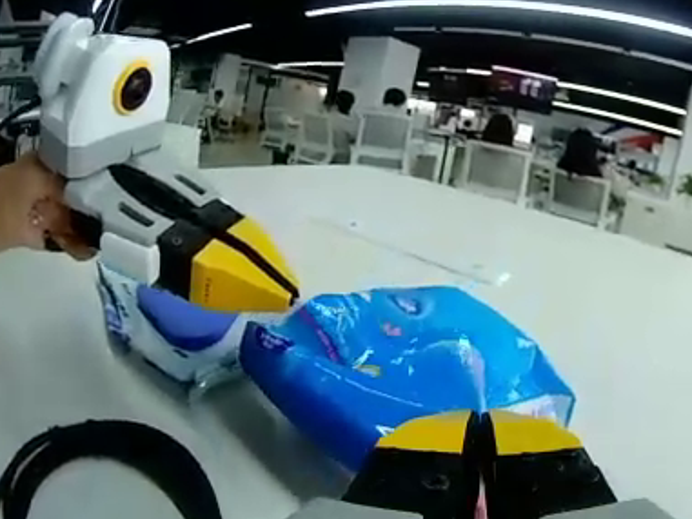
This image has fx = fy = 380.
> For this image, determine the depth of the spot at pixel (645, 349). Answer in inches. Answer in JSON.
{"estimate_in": 10.9}
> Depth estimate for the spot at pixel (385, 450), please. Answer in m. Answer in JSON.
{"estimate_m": 0.087}
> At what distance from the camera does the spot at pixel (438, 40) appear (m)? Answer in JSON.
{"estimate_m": 4.639}
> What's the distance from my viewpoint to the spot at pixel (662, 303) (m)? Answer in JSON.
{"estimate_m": 0.383}
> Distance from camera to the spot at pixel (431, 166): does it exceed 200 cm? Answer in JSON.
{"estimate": true}
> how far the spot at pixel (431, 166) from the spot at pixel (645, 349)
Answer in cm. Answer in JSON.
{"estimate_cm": 351.5}
